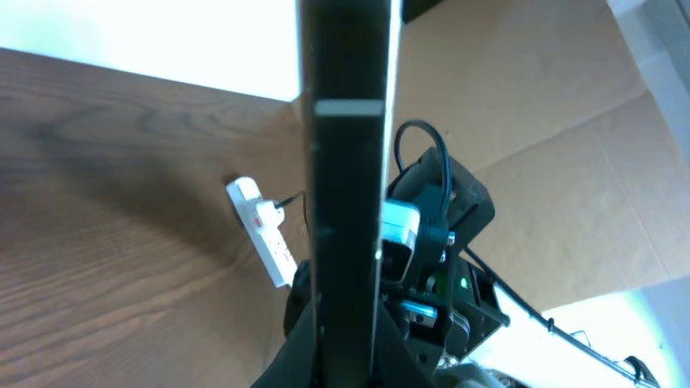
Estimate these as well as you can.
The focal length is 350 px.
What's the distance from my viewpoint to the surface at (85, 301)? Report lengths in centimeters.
35.3 cm
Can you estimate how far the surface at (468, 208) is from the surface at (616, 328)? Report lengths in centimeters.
392.0 cm
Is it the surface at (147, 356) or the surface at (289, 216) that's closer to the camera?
the surface at (147, 356)
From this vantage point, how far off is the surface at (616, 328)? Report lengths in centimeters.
314.8 cm
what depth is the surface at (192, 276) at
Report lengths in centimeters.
47.9 cm
